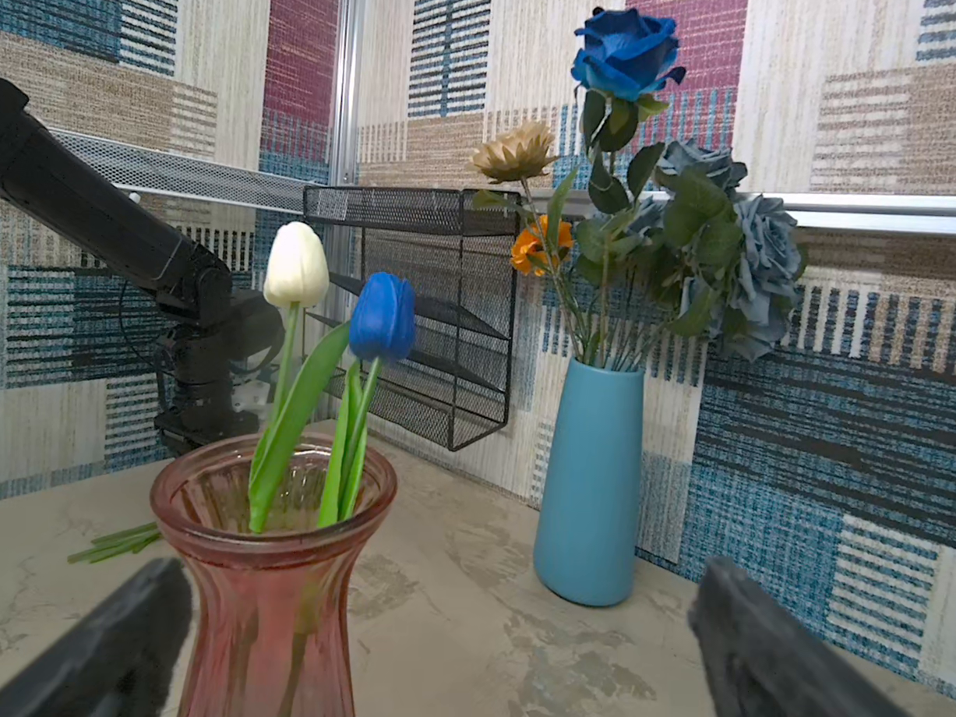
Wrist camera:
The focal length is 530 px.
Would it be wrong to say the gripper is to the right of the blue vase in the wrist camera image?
yes

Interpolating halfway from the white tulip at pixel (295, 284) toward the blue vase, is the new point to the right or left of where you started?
right

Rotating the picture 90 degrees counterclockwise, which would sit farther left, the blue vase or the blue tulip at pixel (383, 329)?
the blue tulip

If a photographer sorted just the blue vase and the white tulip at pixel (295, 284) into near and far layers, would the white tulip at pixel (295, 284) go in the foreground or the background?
the foreground

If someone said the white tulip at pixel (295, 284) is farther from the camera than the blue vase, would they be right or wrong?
wrong

